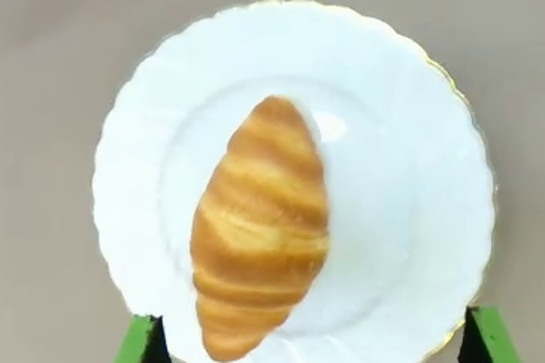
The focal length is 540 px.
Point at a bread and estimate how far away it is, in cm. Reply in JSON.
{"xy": [260, 224], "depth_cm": 25.1}
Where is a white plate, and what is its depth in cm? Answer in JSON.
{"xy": [409, 180], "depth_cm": 27.0}
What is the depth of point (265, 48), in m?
0.27
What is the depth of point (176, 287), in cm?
30.4
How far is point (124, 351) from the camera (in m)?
0.12
